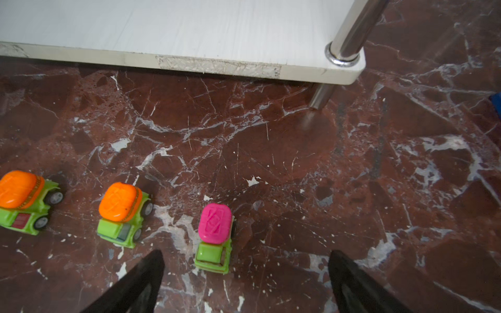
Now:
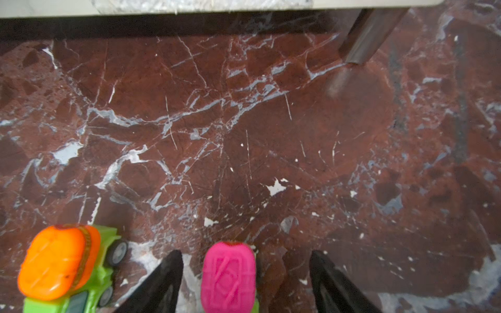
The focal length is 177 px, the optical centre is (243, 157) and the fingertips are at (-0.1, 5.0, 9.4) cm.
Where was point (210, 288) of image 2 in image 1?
[203, 224]
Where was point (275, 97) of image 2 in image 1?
[260, 124]
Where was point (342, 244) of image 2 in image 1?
[290, 221]
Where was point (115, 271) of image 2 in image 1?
[144, 221]
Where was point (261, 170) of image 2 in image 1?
[244, 170]
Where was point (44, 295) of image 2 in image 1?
[113, 217]
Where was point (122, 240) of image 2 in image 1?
[150, 202]
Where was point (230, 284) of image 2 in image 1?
[215, 223]
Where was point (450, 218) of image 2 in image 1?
[362, 213]
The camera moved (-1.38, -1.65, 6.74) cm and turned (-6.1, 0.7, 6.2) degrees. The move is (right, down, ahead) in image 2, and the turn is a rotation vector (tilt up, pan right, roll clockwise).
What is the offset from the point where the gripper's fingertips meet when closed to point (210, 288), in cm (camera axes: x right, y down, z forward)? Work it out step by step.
In image 1: (203, 224)
Lens distortion: small
Without the rotation = (203, 224) rotated by (6.1, -0.7, -6.2) degrees = (208, 207)
Parallax in y = 207 - 288 = -81 px
Pixels from centre = 207 - 157 = 50 px
Depth = (focal length * move down - pixels from centre * move ahead) / parallax = (177 * (-1.65) - 50 * 6.74) / (-81) = (-292.05 - 337) / (-81) = -629.05 / (-81) = 7.8 cm
Right of the camera ~ -1.5 cm
Down from the camera ~ 5.4 cm
Offset = (right, down, depth) - fingertips = (-1.5, 5.4, 7.8) - (-0.1, 5.0, 9.4) = (-1.4, 0.4, -1.6) cm
Between the fingers? yes
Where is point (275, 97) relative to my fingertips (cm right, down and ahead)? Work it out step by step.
In image 1: (260, 124)
Lens distortion: small
Without the rotation = (260, 124) rotated by (6.1, -0.7, -6.2) degrees = (253, 103)
Parallax in x = 253 - 275 = -22 px
Pixels from centre = 253 - 243 = 10 px
Depth = (focal length * move right - pixels from centre * move ahead) / parallax = (177 * (-1.38) - 10 * 6.74) / (-22) = (-244.26 - 67.4) / (-22) = -311.66 / (-22) = 14.2 cm
Right of the camera ~ 2.6 cm
Down from the camera ~ -4.5 cm
Offset = (right, down, depth) - fingertips = (2.6, -4.5, 14.2) - (-0.1, 5.0, 9.4) = (2.7, -9.5, 4.8) cm
Between the fingers? no
